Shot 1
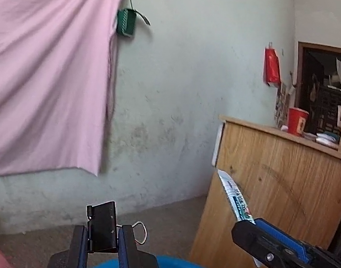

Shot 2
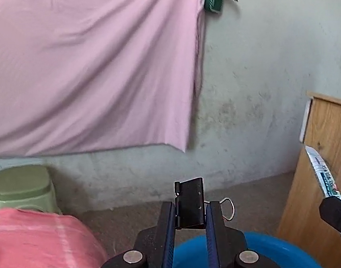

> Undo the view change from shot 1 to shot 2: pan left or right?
right
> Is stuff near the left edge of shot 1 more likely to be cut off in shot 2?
no
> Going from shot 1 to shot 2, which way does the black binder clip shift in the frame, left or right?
right
